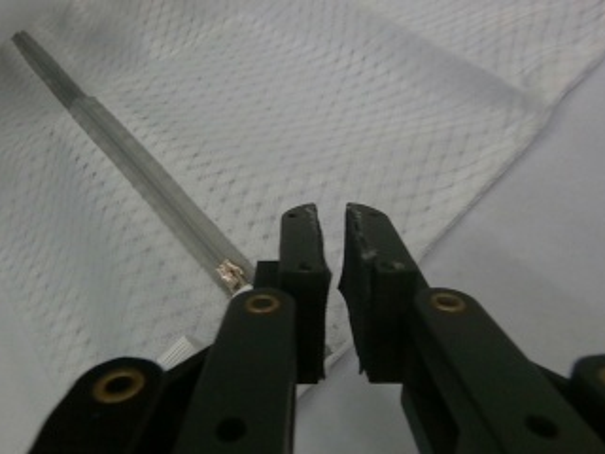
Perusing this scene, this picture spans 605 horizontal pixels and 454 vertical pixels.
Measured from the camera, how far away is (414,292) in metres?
0.074

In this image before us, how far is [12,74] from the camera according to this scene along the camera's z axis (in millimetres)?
259

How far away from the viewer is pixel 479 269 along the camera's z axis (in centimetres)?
13.7

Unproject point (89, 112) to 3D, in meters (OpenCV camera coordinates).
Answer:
(-0.114, -0.062, 0.222)

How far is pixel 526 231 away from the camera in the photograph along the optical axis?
0.138 meters

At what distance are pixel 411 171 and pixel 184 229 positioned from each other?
0.313ft

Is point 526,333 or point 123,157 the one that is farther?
point 123,157

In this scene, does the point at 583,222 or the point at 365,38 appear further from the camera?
the point at 365,38

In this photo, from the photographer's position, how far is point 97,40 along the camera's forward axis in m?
0.249

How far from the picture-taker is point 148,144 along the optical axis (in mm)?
200

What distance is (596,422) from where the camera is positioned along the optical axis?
0.052 meters

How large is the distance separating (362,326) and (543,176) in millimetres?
106

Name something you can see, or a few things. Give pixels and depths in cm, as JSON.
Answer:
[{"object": "slider", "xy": [231, 275], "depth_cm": 15.7}]

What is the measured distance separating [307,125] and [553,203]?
10.1 centimetres

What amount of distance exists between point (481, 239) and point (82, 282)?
0.161 metres

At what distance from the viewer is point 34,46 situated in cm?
26.4

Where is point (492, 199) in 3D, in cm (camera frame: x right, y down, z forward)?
(6.8, -1.0, 14.6)

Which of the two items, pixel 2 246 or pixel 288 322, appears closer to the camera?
pixel 288 322
